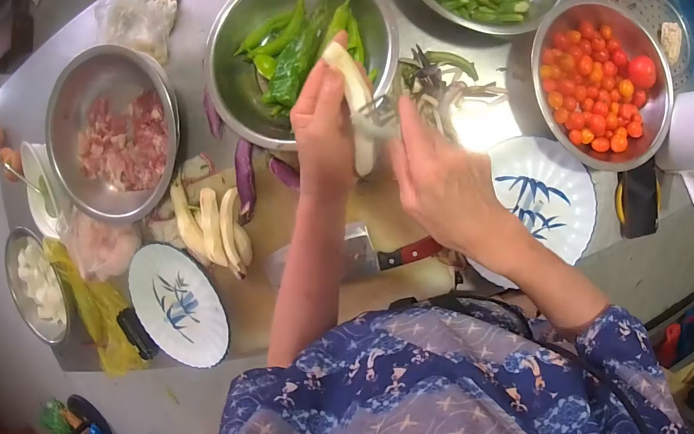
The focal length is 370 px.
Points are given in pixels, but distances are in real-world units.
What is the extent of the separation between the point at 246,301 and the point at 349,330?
31.7 cm

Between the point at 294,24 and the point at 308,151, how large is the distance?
0.300 m

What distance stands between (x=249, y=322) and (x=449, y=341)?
1.438ft

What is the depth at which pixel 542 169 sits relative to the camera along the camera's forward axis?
0.511 m

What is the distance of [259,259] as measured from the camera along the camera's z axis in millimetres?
598

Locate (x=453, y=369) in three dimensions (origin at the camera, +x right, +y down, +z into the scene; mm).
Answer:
(78, 120, 259)

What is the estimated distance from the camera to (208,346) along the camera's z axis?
0.591 metres

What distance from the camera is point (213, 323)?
1.900 ft

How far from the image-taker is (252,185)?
53.9 cm

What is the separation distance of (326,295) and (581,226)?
0.409 metres

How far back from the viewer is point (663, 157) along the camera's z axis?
0.466m

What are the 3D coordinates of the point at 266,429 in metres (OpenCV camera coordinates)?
(-0.064, 0.159, 0.237)

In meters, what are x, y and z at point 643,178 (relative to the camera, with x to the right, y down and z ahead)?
(0.546, -0.056, 0.512)

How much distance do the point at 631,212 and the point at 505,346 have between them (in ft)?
1.431

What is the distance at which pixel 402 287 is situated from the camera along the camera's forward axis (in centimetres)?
54.4

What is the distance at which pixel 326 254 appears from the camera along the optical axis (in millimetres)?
385

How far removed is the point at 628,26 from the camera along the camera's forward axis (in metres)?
0.458

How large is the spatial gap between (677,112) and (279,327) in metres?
0.678
